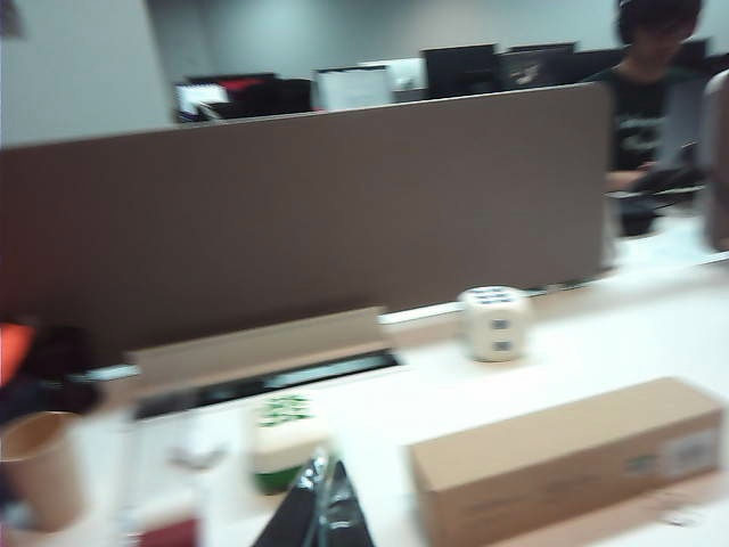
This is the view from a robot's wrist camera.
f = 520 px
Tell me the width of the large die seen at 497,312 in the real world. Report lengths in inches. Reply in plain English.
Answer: The span of the large die seen at 497,312 from edge to edge is 3.5 in.
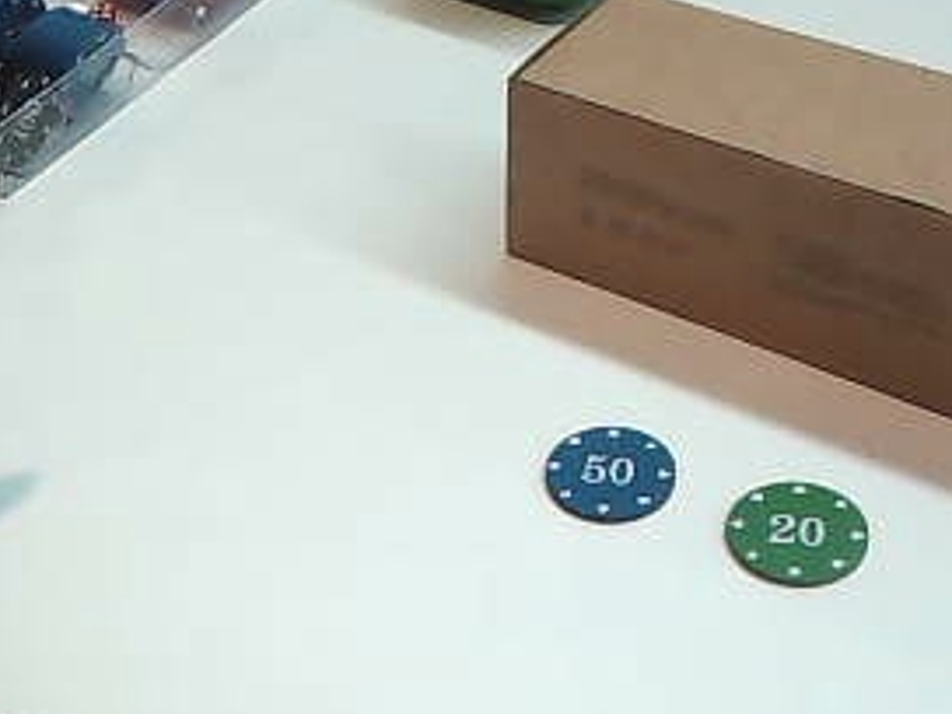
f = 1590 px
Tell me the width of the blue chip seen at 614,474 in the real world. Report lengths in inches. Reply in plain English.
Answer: The span of the blue chip seen at 614,474 from edge to edge is 1.4 in.
